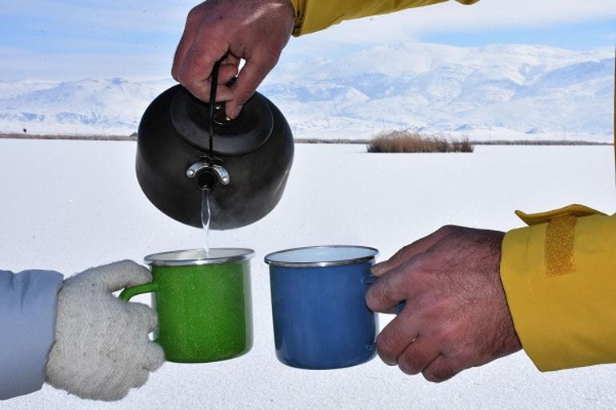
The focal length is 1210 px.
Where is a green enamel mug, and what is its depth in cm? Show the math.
Position in the image: (201, 304)
Edge pixels: (182, 251), (220, 360)
Apparent span = sqrt((220 - 182)^2 + (360 - 251)^2) = 115 px
Actual span: about 9.0 cm
Depth = focal length * actual span / apparent span = 1210 * 9.0 / 115 = 94.7 cm
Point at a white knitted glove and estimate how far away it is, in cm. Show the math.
Position in the image: (103, 334)
Edge pixels: (94, 398), (113, 264)
Apparent span = sqrt((113 - 94)^2 + (398 - 264)^2) = 135 px
Actual span: about 10.2 cm
Depth = focal length * actual span / apparent span = 1210 * 10.2 / 135 = 91.4 cm
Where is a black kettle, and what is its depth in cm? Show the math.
Position in the image: (214, 159)
Edge pixels: (137, 146), (289, 170)
Apparent span = sqrt((289 - 137)^2 + (170 - 146)^2) = 154 px
Actual span: about 13.5 cm
Depth = focal length * actual span / apparent span = 1210 * 13.5 / 154 = 106.1 cm
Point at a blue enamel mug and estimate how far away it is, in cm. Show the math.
Position in the image: (322, 306)
Edge pixels: (318, 247), (327, 367)
Apparent span = sqrt((327 - 318)^2 + (367 - 247)^2) = 120 px
Actual span: about 9.2 cm
Depth = focal length * actual span / apparent span = 1210 * 9.2 / 120 = 92.8 cm
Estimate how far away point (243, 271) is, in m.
0.953
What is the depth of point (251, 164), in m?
1.054
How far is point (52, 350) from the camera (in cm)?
90.8
